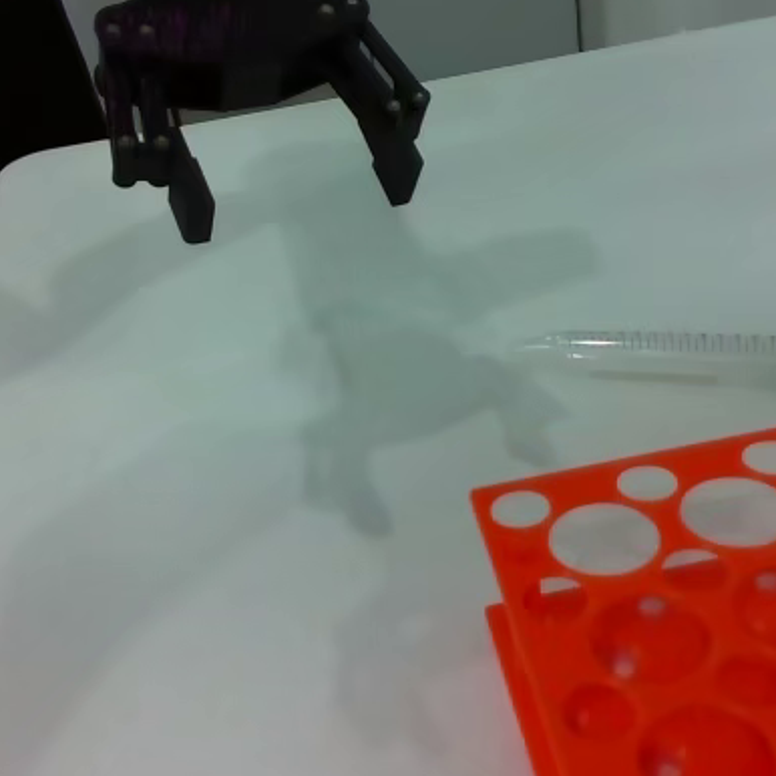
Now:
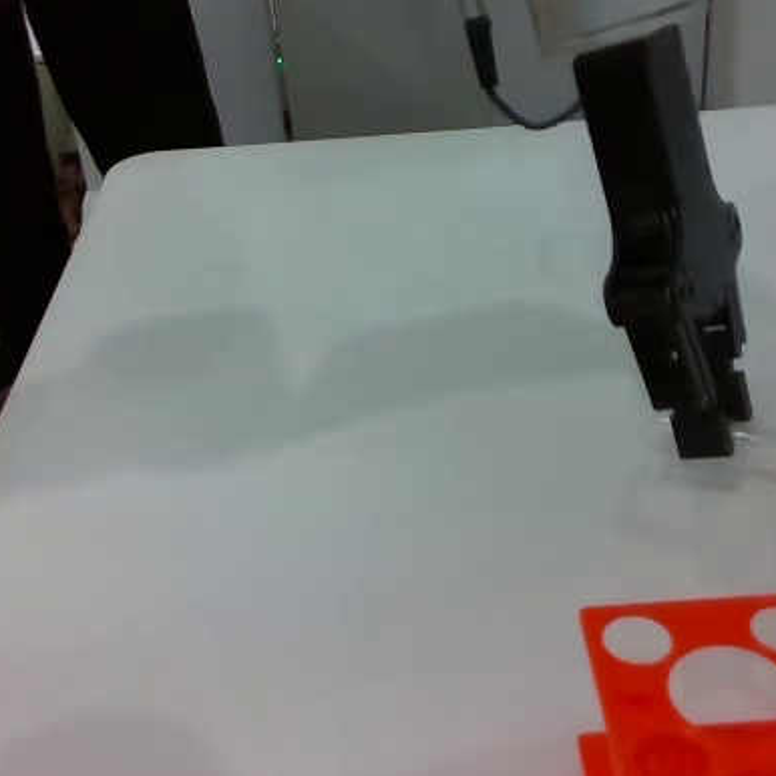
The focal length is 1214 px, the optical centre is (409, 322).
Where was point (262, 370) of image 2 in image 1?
[169, 339]
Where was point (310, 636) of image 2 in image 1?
[239, 564]
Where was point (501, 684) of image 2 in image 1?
[416, 580]
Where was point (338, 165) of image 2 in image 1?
[223, 143]
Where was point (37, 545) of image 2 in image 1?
out of view
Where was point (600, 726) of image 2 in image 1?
[506, 602]
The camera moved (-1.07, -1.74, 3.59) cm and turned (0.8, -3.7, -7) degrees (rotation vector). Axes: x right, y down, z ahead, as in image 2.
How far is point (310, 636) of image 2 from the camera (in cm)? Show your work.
In image 1: (239, 564)
Lens distortion: small
Without the rotation = (239, 564) rotated by (-0.8, 3.7, 7) degrees = (289, 562)
Parallax in y = 562 − 636 = -74 px
Pixels from centre = 562 − 322 = 240 px
Depth = (focal length × move down − pixels from centre × move ahead) ÷ parallax = (1214 × (-1.74) − 240 × 3.59) ÷ (-74) = (-2112.36 − 861.6) ÷ (-74) = -2973.96 ÷ (-74) = 40.2 cm
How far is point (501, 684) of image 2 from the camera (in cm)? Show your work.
In image 1: (416, 580)
Lens distortion: small
Without the rotation = (416, 580) rotated by (-0.8, 3.7, 7) degrees = (462, 602)
Parallax in y = 602 − 684 = -82 px
Pixels from centre = 602 − 322 = 280 px
Depth = (focal length × move down − pixels from centre × move ahead) ÷ parallax = (1214 × (-1.74) − 280 × 3.59) ÷ (-82) = (-2112.36 − 1005.2) ÷ (-82) = -3117.56 ÷ (-82) = 38.0 cm
